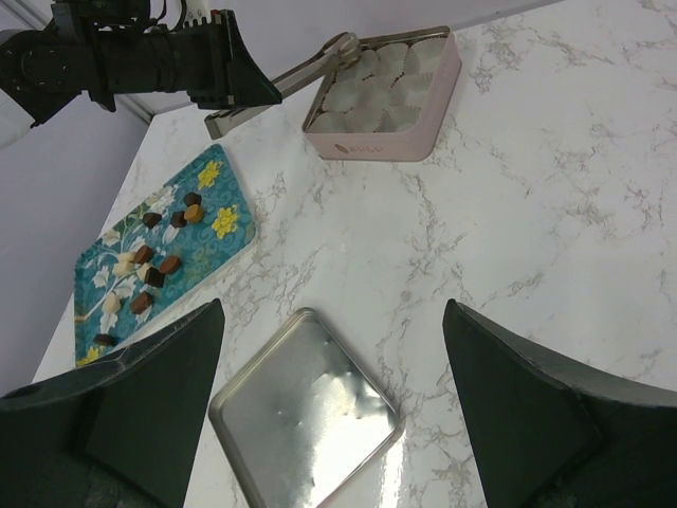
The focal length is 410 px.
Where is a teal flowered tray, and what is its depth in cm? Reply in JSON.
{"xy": [205, 243], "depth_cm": 65.5}
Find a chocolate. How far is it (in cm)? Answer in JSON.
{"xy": [170, 265], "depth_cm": 64.8}
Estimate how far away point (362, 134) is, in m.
0.525
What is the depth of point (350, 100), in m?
0.609
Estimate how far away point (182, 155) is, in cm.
81.4
